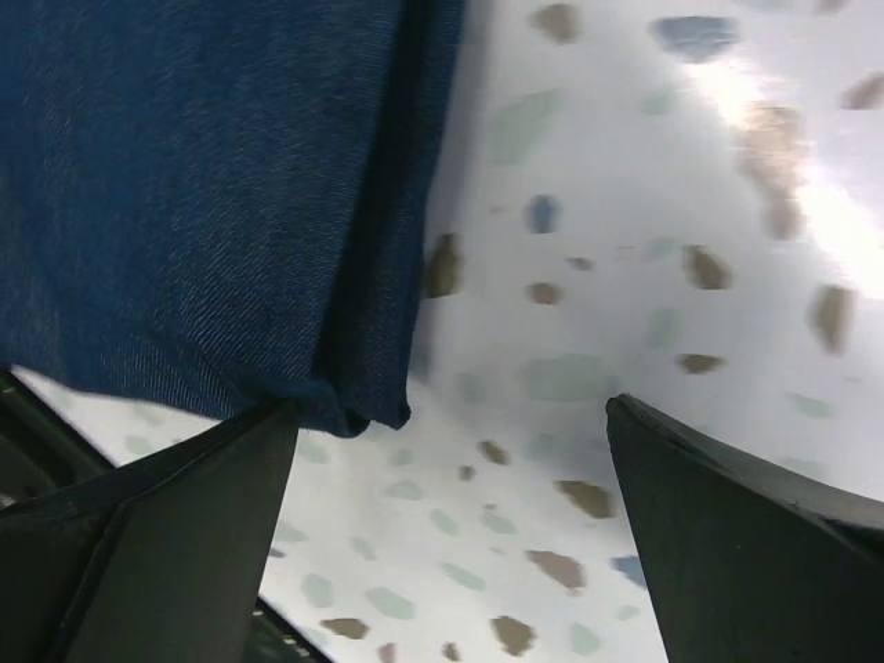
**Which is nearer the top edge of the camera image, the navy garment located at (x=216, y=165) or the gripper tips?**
the navy garment located at (x=216, y=165)

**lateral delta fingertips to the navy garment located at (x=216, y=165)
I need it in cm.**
left 5.2 cm

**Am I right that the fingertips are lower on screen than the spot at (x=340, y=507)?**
no

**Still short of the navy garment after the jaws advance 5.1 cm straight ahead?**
no

